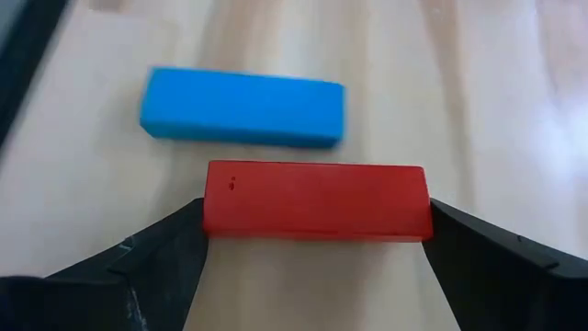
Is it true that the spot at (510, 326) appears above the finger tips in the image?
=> No.
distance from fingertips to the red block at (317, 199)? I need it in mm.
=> The red block at (317, 199) is 16 mm away.
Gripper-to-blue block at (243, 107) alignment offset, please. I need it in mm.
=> Adjust 29 mm left and 36 mm up.
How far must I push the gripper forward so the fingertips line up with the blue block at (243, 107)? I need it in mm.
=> Estimated 16 mm.
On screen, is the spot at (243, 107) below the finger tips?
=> No.
